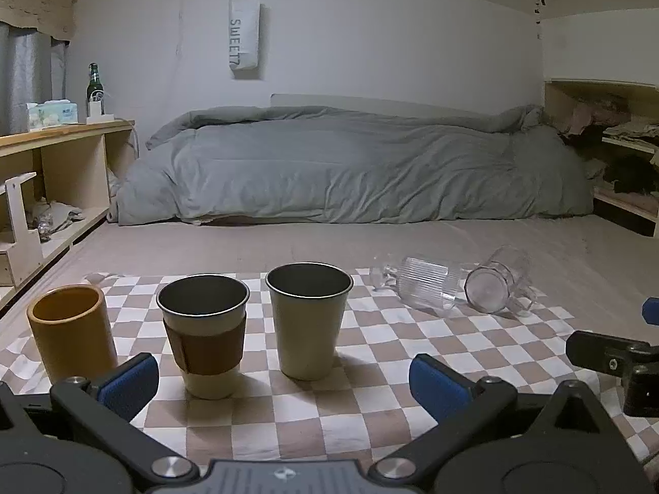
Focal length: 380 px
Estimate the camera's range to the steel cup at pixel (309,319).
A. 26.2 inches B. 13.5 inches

B. 13.5 inches

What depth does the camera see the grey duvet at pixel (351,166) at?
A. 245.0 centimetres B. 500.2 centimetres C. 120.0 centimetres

C. 120.0 centimetres

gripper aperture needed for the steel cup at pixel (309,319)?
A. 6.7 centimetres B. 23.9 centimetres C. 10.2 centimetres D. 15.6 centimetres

A. 6.7 centimetres

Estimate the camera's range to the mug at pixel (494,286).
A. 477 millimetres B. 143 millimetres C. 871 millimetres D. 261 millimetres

A. 477 millimetres

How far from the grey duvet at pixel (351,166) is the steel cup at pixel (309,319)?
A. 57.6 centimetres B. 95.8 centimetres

B. 95.8 centimetres

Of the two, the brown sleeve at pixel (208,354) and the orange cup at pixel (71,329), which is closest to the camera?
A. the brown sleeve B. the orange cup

B. the orange cup

